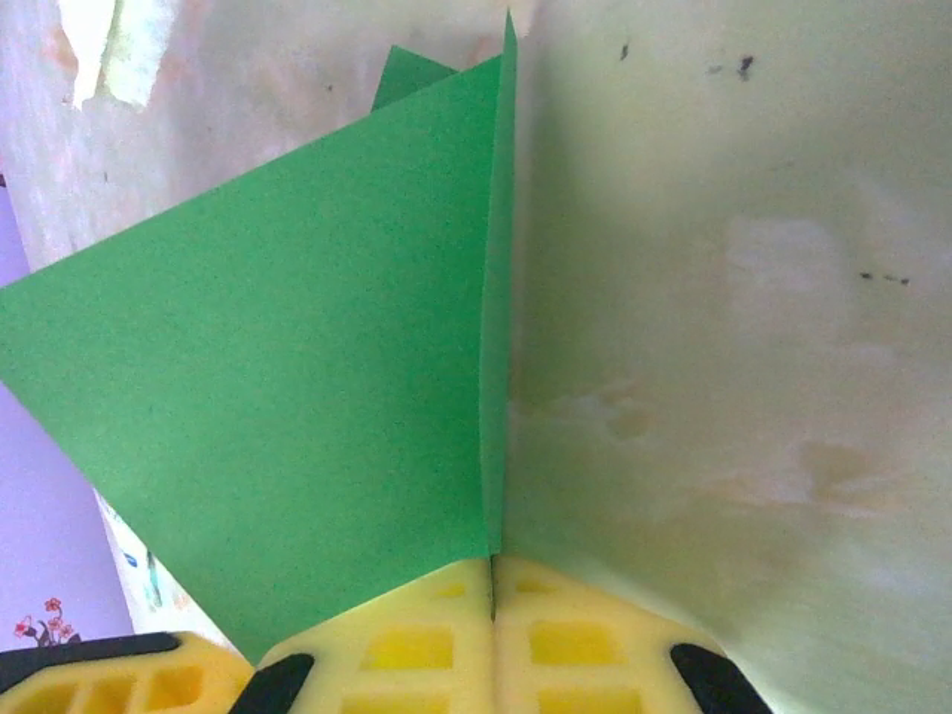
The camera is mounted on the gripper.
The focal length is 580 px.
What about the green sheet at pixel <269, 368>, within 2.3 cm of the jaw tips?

No.

